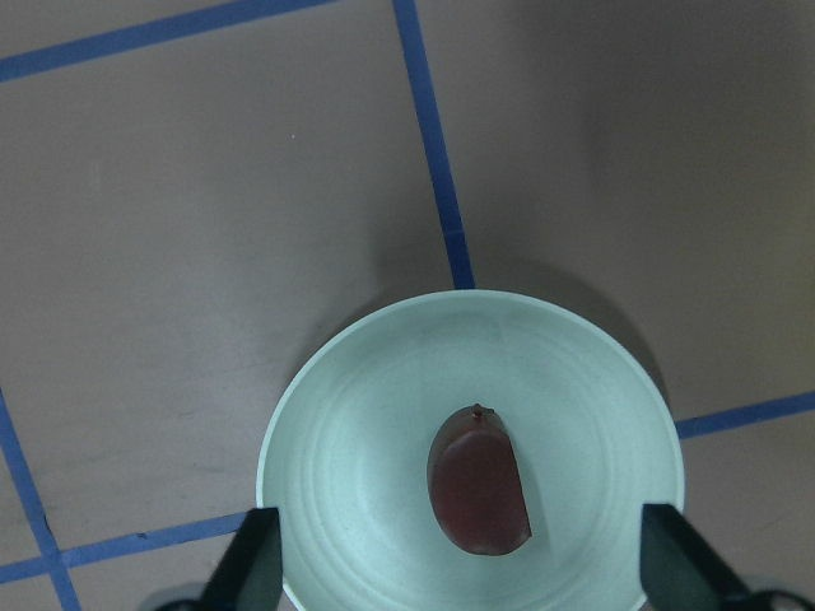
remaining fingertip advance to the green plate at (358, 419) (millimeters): 131
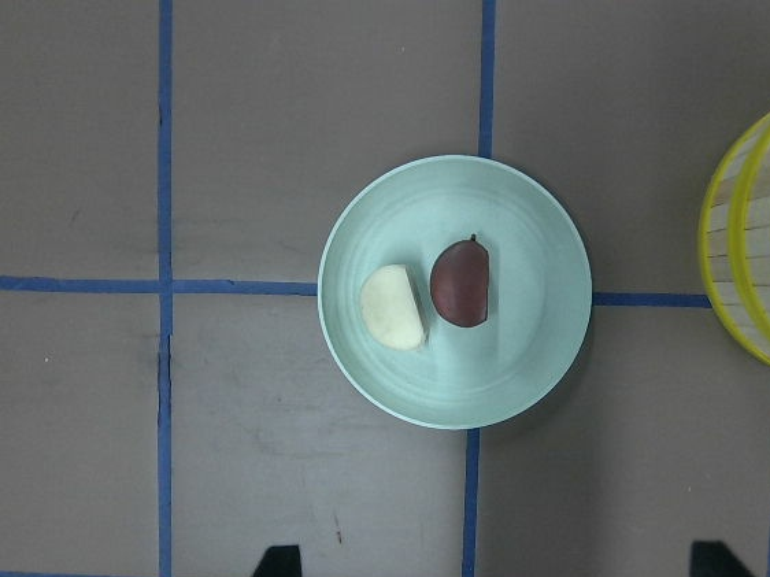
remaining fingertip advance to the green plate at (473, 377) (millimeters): 329
